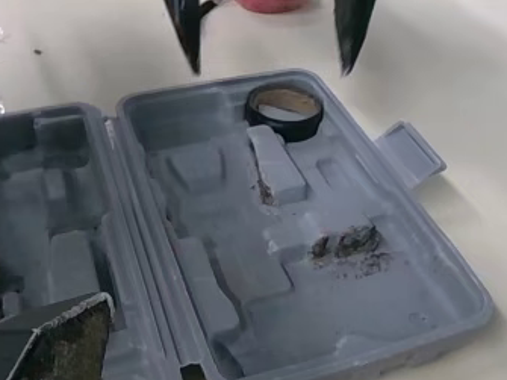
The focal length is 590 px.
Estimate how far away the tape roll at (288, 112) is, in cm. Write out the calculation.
Real size ≈ 4.5 cm
Edges: (250, 94), (318, 127)
Size in pixels = √((318 - 250)² + (127 - 94)²) = 76 px
Depth = focal length × real size / size in pixels = 590 × 4.5 / 76 = 34.9 cm
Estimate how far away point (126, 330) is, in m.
0.233
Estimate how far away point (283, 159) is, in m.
0.307
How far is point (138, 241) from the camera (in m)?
0.258
